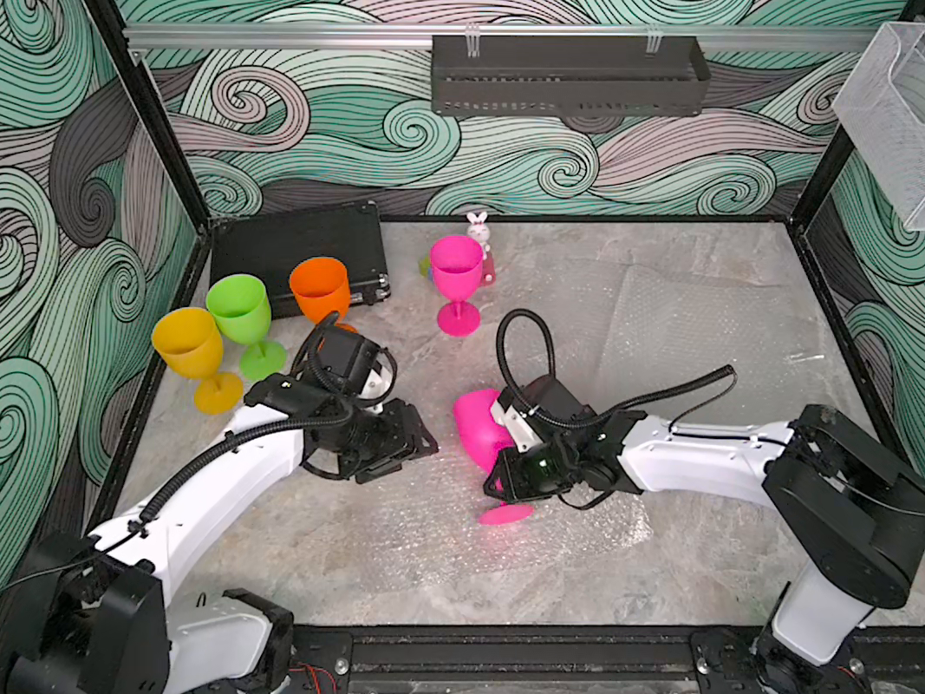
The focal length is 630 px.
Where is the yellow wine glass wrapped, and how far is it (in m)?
(188, 339), 0.861 m
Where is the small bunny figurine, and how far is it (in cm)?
(477, 227), 112.0 cm
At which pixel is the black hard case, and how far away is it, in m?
(257, 245), 1.262 m
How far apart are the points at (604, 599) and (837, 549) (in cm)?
41.3
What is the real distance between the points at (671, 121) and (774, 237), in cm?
31.5
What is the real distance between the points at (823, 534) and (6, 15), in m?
1.011
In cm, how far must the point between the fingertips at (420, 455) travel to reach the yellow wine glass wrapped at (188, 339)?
35.5
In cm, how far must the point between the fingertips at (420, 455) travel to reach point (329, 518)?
17.0
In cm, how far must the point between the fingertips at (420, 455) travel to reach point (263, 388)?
28.2
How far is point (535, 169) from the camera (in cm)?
119.8
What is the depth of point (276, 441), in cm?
54.9
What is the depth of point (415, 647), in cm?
77.7
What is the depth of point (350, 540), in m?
0.847
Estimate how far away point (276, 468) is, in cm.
55.7
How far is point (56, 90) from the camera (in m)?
0.853
